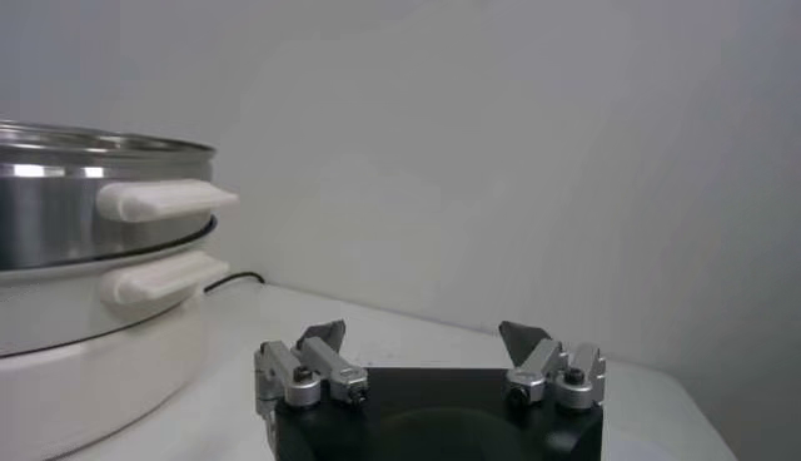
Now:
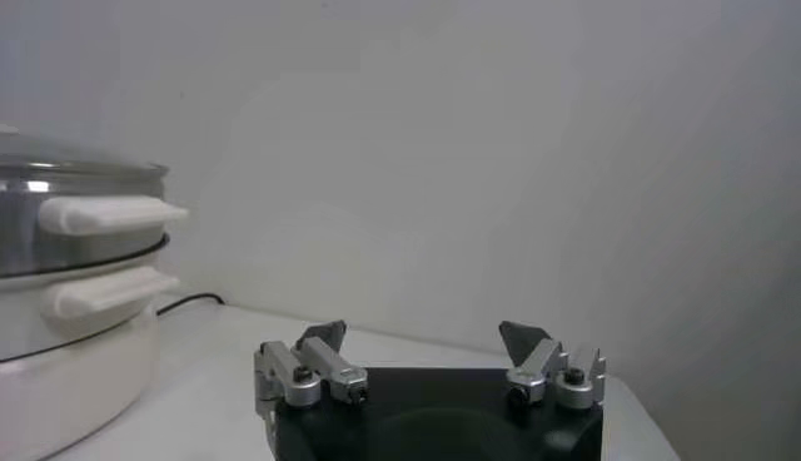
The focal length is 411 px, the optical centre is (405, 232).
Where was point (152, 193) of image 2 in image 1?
[201, 177]
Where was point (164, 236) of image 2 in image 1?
[212, 218]
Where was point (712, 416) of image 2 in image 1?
[777, 420]
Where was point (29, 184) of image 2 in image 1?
[85, 170]
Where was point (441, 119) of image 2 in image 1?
[491, 97]
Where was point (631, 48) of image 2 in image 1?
[711, 16]
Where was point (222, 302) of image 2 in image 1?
[263, 281]
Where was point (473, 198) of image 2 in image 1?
[523, 182]
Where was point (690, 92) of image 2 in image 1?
[779, 65]
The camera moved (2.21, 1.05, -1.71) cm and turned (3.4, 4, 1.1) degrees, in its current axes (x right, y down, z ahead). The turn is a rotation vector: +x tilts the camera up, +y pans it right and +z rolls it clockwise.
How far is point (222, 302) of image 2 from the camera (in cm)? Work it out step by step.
In image 1: (263, 281)
Lens distortion: small
Corrected for the turn = (263, 281) rotated by (-3.4, -4, -1.1) degrees = (230, 311)
Shift in y = 311 − 302 = 9 px, too small to triangulate
Estimated depth ≈ 66.4 cm
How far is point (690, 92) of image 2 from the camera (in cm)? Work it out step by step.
In image 1: (779, 65)
Lens distortion: small
Corrected for the turn = (779, 65) rotated by (-3.4, -4, -1.1) degrees = (720, 95)
Shift in x = 720 − 690 = 30 px
Pixels from centre = 720 − 405 = 315 px
Depth = (focal length × move right − pixels from centre × move ahead) / shift = (411 × 2.21 − 315 × (-1.71)) / 30 = (908.31 − (-538.65)) / 30 = 1446.96 / 30 = 48.2 cm
